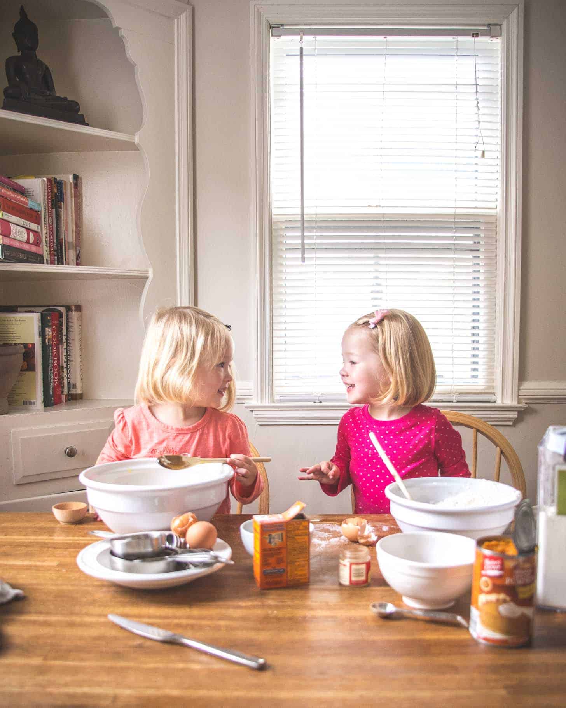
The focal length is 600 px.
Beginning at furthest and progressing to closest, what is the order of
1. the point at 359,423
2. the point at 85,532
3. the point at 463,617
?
the point at 359,423 → the point at 85,532 → the point at 463,617

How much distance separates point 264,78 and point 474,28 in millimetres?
822

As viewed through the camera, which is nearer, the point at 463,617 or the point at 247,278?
the point at 463,617

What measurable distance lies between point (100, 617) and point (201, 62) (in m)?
2.05

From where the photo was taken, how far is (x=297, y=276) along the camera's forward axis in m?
2.33

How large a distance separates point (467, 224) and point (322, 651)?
1953 mm

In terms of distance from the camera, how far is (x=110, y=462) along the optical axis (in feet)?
4.02

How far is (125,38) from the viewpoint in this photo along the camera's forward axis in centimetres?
212

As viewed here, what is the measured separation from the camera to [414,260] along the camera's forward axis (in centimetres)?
233

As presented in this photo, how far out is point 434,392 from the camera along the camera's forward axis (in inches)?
93.3

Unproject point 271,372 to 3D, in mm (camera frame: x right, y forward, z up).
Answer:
(-46, 2316, -72)

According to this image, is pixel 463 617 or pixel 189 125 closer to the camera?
pixel 463 617

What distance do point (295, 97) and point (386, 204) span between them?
0.54 metres

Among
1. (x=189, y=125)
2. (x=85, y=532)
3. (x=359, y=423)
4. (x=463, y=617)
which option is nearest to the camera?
(x=463, y=617)

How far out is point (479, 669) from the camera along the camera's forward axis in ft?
2.22

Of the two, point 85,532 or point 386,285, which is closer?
point 85,532

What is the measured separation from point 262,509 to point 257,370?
0.78 metres

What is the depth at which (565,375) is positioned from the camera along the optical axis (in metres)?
2.31

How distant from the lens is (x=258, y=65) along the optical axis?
2232 mm

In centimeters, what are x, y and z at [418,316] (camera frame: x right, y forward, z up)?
(53, 234, 15)

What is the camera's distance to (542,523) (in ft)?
2.71

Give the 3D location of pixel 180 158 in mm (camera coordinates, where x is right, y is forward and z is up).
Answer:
(-380, 2219, 730)

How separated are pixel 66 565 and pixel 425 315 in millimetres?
1704
